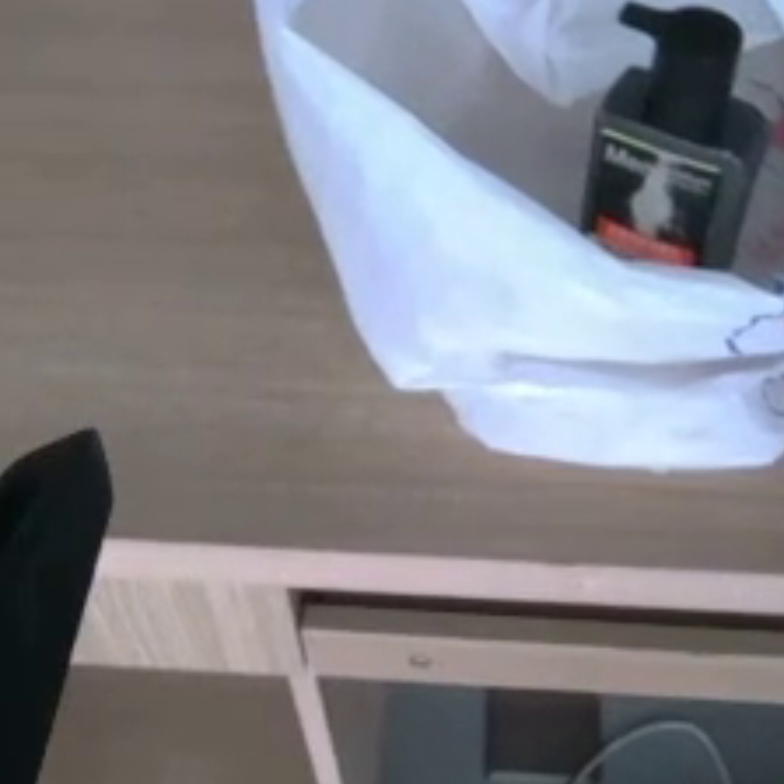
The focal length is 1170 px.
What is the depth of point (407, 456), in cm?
47.0
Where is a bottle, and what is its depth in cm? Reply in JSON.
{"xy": [684, 138], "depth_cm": 43.0}
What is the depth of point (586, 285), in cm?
37.5
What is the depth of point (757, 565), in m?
0.444
